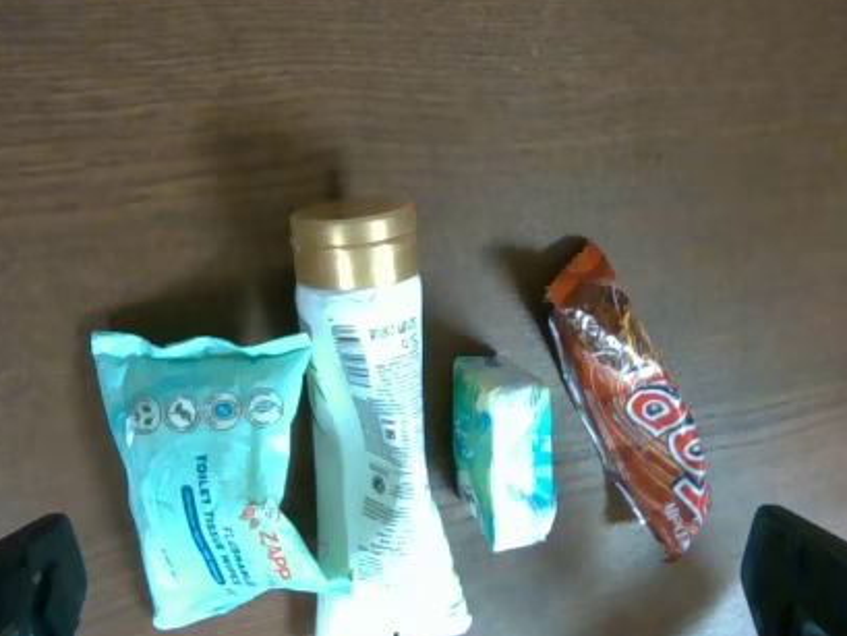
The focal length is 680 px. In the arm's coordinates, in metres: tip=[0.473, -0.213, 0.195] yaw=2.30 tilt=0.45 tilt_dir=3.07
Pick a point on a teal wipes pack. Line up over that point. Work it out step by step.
Teal wipes pack: pixel (201, 394)
Where the gripper would land: (256, 322)
Offset right in the picture ≈ -0.024 m
Offset up in the picture ≈ -0.022 m
Picture right, in the arm's axes = (cos(yaw), sin(yaw)) = (cos(2.30), sin(2.30)) = (-0.666, 0.746)
Picture up, in the arm's axes = (-sin(yaw), cos(yaw)) = (-0.746, -0.666)
Move = offset right * picture right + offset up * picture up = -0.024 * (-0.666, 0.746) + (-0.022) * (-0.746, -0.666) = (0.032, -0.003) m
Goal = tip + move = (0.473, -0.213) + (0.032, -0.003) = (0.505, -0.216) m
Length of the move = sqrt(0.032^2 + (-0.003)^2) = 0.032 m
Lined up to begin with (within 0.02 m)? 0.032 >= 0.02, so no
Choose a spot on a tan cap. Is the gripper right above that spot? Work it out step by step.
Tan cap: pixel (355, 235)
Where the gripper would land: (256, 322)
Offset right in the picture ≈ 0.030 m
Offset up in the picture ≈ 0.039 m
Picture right, in the arm's axes = (cos(yaw), sin(yaw)) = (cos(2.30), sin(2.30)) = (-0.666, 0.746)
Picture up, in the arm's axes = (-sin(yaw), cos(yaw)) = (-0.746, -0.666)
Move = offset right * picture right + offset up * picture up = 0.030 * (-0.666, 0.746) + 0.039 * (-0.746, -0.666) = (-0.049, -0.004) m
Goal = tip + move = (0.473, -0.213) + (-0.049, -0.004) = (0.424, -0.217) m
Length of the move = sqrt((-0.049)^2 + (-0.004)^2) = 0.049 m
Lined up (within 0.02 m)? 0.049 >= 0.02, so no
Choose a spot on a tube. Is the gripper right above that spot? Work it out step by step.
Tube: pixel (400, 612)
Where the gripper would land: (256, 322)
Offset right in the picture ≈ 0.058 m
Offset up in the picture ≈ -0.133 m
Picture right, in the arm's axes = (cos(yaw), sin(yaw)) = (cos(2.30), sin(2.30)) = (-0.666, 0.746)
Picture up, in the arm's axes = (-sin(yaw), cos(yaw)) = (-0.746, -0.666)
Move = offset right * picture right + offset up * picture up = 0.058 * (-0.666, 0.746) + (-0.133) * (-0.746, -0.666) = (0.061, 0.132) m
Goal = tip + move = (0.473, -0.213) + (0.061, 0.132) = (0.534, -0.081) m
Length of the move = sqrt(0.061^2 + 0.132^2) = 0.145 m
Lined up (within 0.02 m)? 0.145 >= 0.02, so no
